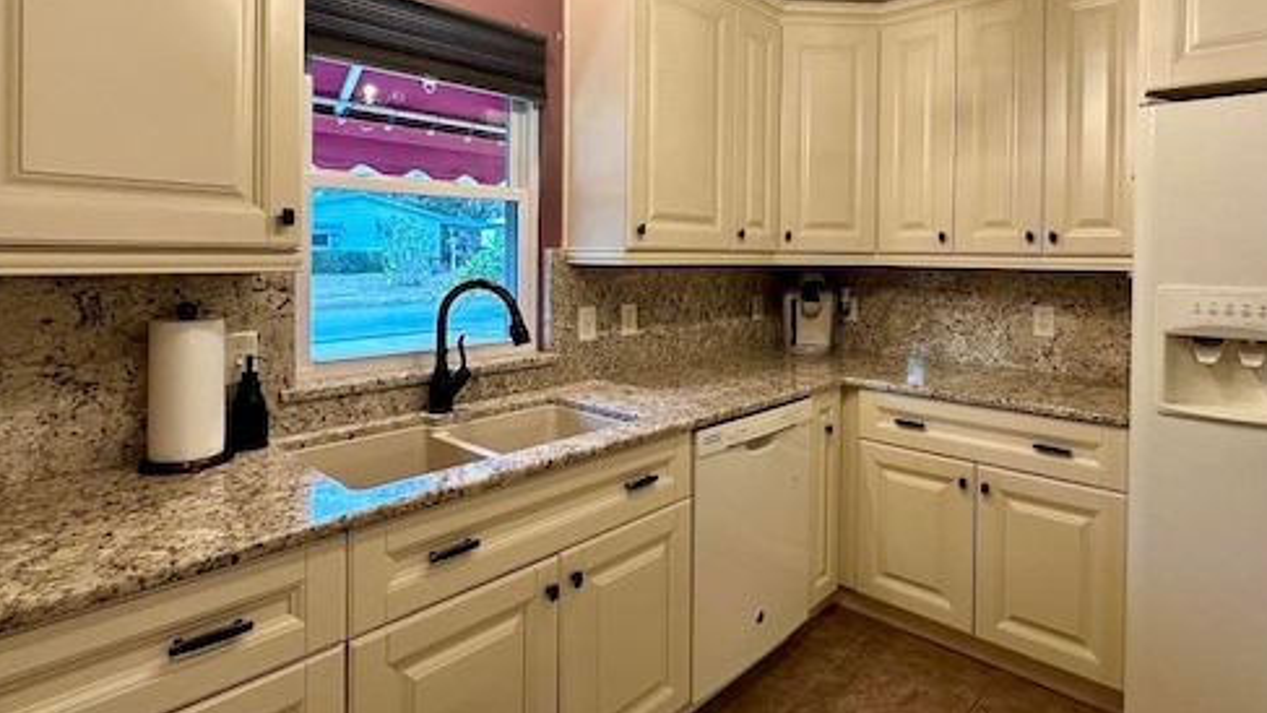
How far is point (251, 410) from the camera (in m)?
1.562
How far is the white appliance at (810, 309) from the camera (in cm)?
307.6
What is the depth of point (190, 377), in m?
1.425
